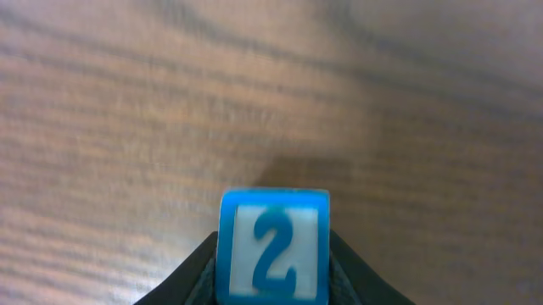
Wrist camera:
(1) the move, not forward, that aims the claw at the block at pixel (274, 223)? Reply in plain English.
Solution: Pointing the fingers straight at the block calls for a shift of 0.1 in right and 0.9 in up.
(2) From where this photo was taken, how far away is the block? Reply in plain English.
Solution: Looking through the camera, the block is about 2.9 in away.
